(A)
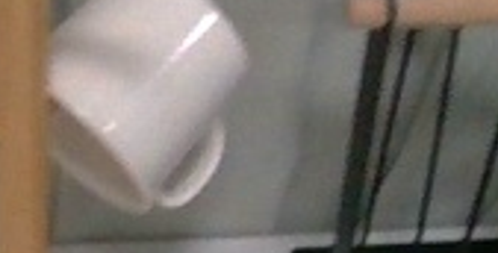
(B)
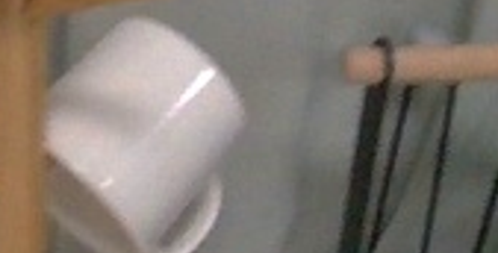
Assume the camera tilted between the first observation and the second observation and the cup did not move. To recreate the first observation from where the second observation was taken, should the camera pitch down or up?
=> down
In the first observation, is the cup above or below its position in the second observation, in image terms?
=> above
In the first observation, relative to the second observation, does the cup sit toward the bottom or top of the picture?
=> top
